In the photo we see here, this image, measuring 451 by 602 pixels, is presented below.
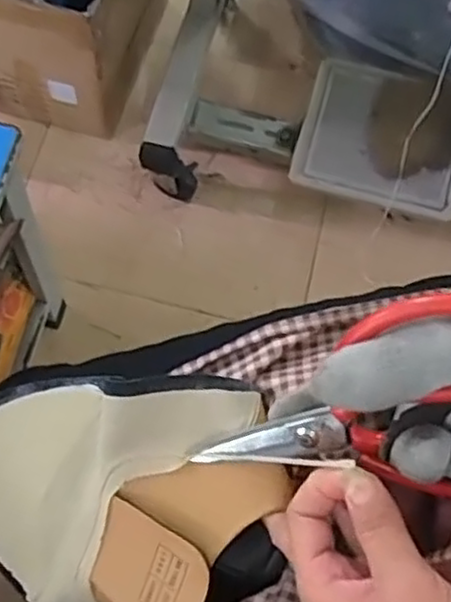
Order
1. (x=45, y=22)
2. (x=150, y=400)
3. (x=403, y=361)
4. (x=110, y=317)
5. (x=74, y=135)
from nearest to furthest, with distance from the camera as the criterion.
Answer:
1. (x=403, y=361)
2. (x=150, y=400)
3. (x=45, y=22)
4. (x=110, y=317)
5. (x=74, y=135)

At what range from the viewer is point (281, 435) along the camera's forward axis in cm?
35.9

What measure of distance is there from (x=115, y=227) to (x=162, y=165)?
13.8 cm

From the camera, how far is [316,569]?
0.32m

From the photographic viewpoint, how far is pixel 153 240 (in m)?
1.14

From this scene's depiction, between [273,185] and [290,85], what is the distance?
0.24 m

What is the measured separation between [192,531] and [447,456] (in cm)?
14.4

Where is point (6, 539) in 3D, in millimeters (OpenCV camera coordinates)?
(-138, 151, 435)

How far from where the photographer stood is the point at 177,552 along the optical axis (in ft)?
1.23

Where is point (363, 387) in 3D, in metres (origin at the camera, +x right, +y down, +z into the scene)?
(0.058, 0.037, 0.304)

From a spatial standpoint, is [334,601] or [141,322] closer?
[334,601]

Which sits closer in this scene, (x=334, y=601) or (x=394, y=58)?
(x=334, y=601)

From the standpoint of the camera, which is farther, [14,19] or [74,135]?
[74,135]

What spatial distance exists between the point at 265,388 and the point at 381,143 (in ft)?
2.63

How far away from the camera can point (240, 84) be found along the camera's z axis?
130.3 centimetres

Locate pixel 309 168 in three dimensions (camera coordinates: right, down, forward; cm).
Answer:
(12.8, -20.5, 110.0)

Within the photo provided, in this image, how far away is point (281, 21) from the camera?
4.534ft

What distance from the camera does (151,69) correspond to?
131.8 centimetres

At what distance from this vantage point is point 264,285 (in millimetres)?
1144

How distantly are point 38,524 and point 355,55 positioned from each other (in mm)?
1064

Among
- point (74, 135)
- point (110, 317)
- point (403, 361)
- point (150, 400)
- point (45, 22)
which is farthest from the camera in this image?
point (74, 135)

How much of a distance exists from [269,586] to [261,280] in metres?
0.77

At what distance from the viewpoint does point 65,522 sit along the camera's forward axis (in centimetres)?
41.9
